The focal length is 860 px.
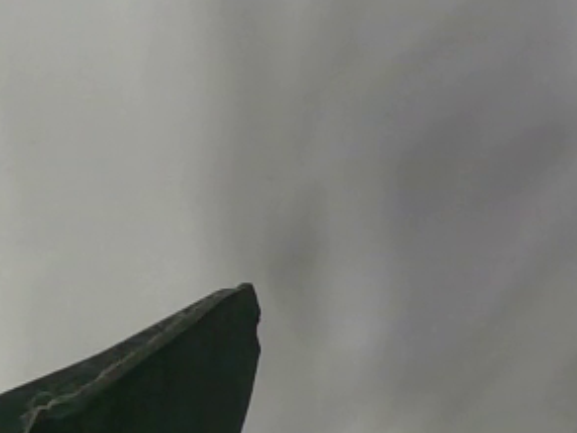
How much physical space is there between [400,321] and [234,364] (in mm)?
33

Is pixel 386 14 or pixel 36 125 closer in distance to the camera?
pixel 386 14

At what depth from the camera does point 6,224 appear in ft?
0.611

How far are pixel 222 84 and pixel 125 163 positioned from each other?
2.5 cm

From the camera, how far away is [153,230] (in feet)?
0.575

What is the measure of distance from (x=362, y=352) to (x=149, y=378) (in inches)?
2.40

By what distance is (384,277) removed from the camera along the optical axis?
16.1cm

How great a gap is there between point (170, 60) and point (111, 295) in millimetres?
48

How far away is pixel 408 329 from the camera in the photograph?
16.1 centimetres

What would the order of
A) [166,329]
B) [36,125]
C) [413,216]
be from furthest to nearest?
[36,125]
[413,216]
[166,329]

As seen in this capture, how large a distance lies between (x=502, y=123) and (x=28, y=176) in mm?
93

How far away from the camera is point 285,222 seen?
16.5 cm

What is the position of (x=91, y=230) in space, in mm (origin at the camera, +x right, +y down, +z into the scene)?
(-36, 3, 180)

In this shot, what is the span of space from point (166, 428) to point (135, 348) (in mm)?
11

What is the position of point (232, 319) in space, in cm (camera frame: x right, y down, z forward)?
(-0.8, 1.7, 14.5)

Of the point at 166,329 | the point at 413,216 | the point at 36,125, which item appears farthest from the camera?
the point at 36,125

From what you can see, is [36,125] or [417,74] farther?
[36,125]

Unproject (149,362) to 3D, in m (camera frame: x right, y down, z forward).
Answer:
(-0.017, 0.019, 0.115)

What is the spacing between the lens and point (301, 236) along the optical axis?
165 mm

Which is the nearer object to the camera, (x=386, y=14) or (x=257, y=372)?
(x=386, y=14)

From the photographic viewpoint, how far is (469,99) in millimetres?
148

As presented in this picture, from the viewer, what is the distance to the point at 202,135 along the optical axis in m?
0.167

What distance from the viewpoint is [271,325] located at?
17.1 centimetres
